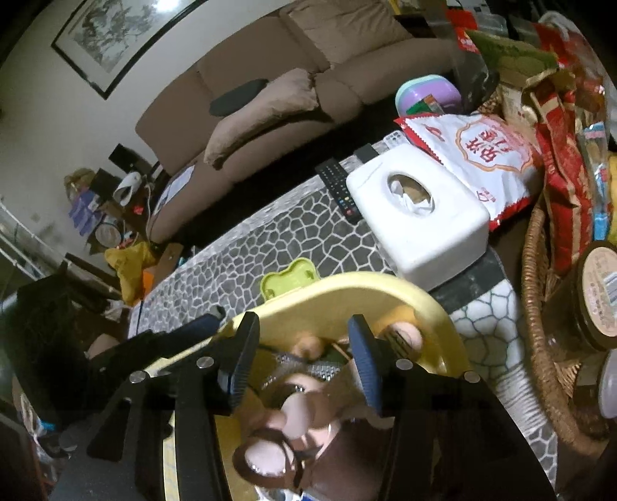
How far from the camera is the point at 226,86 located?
1.073m

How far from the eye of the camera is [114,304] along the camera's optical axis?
118.1 cm

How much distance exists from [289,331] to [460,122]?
0.376 m

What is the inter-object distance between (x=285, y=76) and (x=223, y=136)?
0.398 metres

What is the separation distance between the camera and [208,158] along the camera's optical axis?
881 millimetres

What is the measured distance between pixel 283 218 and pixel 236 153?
1.845 ft

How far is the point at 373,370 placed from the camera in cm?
7.6

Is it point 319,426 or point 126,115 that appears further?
point 126,115

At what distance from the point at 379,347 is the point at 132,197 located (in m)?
1.449

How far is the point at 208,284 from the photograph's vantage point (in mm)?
508

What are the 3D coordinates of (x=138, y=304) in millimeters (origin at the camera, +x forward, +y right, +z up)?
(1010, -860, -256)

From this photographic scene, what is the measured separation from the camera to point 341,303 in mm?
164

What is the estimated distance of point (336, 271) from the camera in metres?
0.350

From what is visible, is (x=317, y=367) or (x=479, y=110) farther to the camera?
(x=479, y=110)

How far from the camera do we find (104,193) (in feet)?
4.230

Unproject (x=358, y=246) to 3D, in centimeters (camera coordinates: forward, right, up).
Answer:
(35.1, 8.4, 1.4)

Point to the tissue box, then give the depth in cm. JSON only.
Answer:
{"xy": [416, 215], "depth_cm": 21.6}

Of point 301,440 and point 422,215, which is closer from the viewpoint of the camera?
point 301,440
